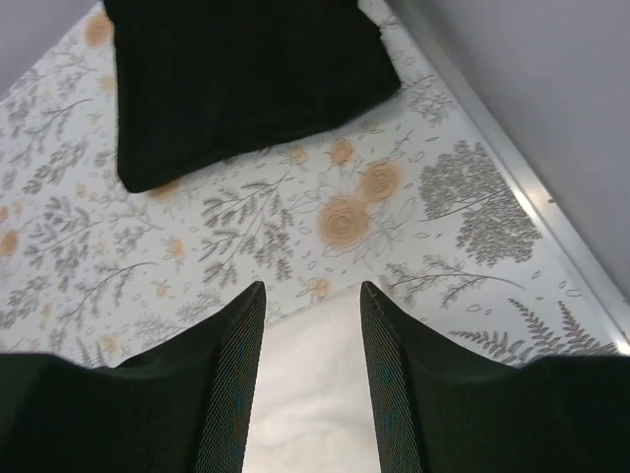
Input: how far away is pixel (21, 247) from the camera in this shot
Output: ~42.3 centimeters
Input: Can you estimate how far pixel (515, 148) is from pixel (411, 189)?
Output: ~7.2 centimeters
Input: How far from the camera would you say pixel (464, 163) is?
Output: ~26.5 centimeters
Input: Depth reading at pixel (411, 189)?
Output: ~27.6 centimeters
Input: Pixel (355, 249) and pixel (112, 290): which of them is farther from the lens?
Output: Pixel (112, 290)
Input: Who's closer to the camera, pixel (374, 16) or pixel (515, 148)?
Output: Pixel (515, 148)
